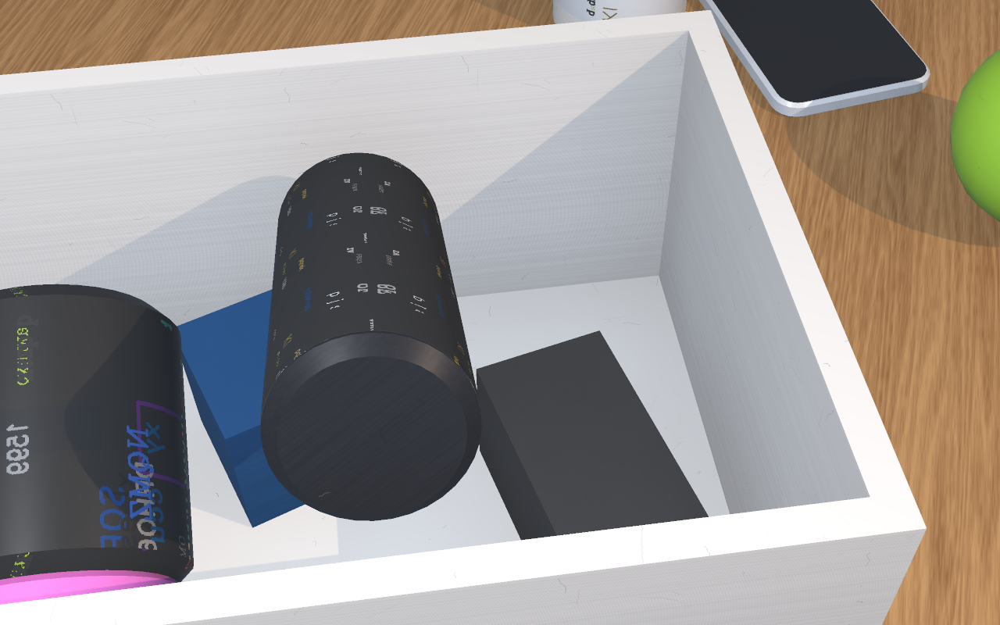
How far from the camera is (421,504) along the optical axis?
0.305m

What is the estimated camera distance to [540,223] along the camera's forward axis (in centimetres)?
46.0

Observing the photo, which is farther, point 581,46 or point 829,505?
point 581,46

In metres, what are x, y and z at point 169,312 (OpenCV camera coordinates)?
(-0.125, 0.000, 0.469)

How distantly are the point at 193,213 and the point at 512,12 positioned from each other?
0.241 m

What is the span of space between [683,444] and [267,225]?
167 millimetres

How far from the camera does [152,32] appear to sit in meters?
0.607

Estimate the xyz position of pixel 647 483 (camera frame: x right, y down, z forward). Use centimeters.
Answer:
(4.4, 5.1, 37.2)

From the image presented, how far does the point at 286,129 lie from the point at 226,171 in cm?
2.8

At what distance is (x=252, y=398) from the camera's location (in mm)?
389

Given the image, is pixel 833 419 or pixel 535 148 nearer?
pixel 833 419

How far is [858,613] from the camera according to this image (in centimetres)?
30.7

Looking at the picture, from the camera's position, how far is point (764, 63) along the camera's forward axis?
22.46 inches

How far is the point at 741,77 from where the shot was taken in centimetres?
57.7

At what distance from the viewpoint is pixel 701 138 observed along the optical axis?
40.2cm

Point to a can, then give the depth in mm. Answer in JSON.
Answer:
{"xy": [366, 346], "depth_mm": 285}

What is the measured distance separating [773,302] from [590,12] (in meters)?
0.273

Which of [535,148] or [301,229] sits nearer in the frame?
[301,229]
